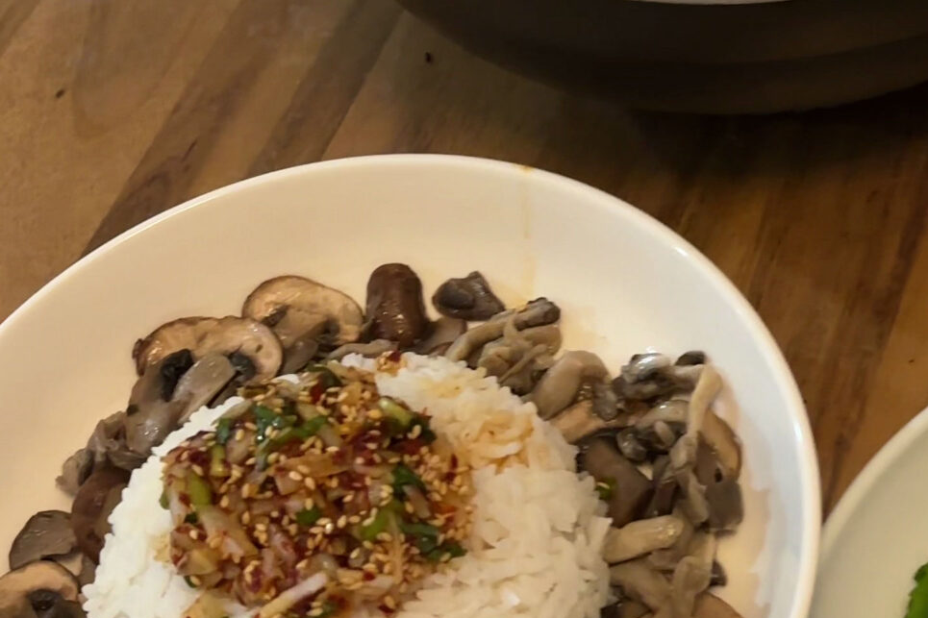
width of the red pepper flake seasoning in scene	2.9 in.
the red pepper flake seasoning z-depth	19.6 in.
